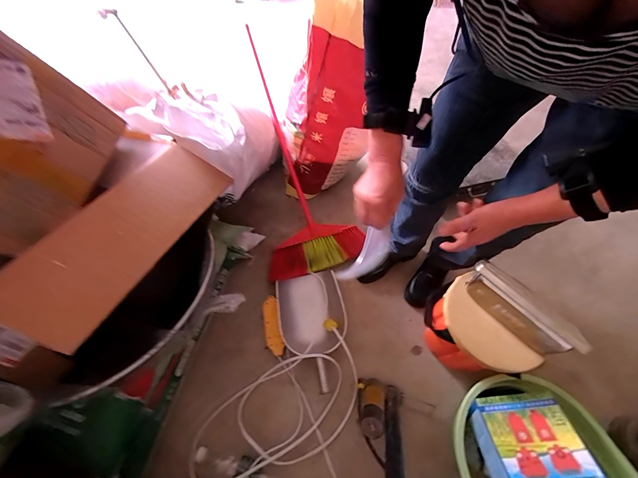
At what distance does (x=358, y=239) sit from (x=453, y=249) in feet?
1.615

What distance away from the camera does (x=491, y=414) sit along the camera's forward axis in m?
0.614

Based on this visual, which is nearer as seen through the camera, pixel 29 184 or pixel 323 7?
pixel 29 184

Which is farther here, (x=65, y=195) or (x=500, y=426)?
(x=500, y=426)

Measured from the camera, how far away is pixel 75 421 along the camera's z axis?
1.811ft

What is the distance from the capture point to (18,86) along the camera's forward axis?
1.575 feet

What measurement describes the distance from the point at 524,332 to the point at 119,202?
2.813 feet

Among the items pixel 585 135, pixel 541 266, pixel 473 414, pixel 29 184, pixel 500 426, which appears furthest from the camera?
pixel 541 266

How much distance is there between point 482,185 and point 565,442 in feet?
2.565

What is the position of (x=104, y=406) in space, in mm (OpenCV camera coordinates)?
(-450, 351, 584)

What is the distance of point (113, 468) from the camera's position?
0.556m

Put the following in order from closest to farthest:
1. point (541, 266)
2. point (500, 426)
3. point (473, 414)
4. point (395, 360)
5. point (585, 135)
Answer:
point (585, 135), point (500, 426), point (473, 414), point (395, 360), point (541, 266)

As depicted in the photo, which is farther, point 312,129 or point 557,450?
point 312,129

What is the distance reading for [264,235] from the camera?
1.057m

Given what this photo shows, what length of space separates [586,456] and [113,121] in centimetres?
118.7

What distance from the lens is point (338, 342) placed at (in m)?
0.802

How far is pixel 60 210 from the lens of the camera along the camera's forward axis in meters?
0.516

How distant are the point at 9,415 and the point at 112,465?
0.798 feet

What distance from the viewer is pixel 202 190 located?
584mm

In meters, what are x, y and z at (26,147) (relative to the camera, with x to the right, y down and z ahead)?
(-0.496, -0.155, 0.472)

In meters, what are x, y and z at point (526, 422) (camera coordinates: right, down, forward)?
(0.446, 0.396, 0.600)

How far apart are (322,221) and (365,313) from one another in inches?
15.29

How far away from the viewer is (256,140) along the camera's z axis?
0.841 metres
